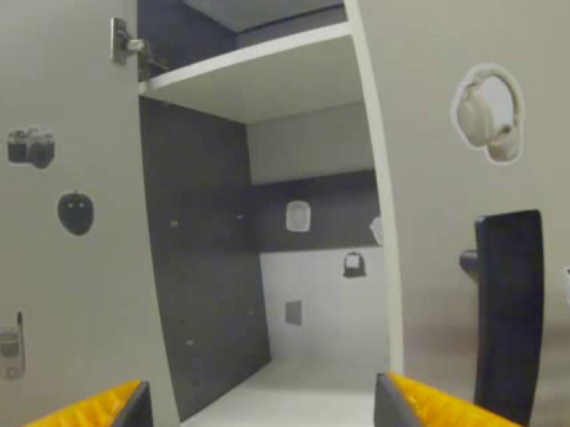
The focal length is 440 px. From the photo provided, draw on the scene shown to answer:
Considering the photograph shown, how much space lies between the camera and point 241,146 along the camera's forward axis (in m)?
0.660

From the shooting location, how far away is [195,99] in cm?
50.9

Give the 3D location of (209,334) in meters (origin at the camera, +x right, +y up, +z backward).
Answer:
(-0.094, -0.175, -0.520)

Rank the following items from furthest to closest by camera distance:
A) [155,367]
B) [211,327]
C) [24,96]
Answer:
[211,327], [155,367], [24,96]

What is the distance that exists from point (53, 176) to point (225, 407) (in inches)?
14.63

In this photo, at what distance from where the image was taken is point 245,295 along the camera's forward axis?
0.614 m

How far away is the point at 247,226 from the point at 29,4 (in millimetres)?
457

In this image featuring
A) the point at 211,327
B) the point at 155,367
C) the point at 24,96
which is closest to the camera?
the point at 24,96

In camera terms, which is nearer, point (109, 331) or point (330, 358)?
point (109, 331)

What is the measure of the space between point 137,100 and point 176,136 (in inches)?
3.55

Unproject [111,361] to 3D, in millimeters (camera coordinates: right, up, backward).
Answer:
(-155, -153, -346)

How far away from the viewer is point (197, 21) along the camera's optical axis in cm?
55.4

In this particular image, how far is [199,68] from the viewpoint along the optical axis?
1.403 ft

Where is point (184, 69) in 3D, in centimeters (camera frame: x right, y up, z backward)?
(-10.8, 17.8, -43.4)

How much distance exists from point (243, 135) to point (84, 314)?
0.425m

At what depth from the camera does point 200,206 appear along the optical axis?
540 millimetres

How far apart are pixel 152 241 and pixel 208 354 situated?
187 millimetres

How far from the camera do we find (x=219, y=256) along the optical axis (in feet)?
1.849

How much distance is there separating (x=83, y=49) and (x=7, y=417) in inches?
14.78

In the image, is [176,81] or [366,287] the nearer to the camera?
[176,81]

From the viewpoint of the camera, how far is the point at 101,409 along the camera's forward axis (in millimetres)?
118

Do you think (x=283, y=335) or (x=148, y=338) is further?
(x=283, y=335)

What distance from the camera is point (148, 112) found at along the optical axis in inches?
18.30
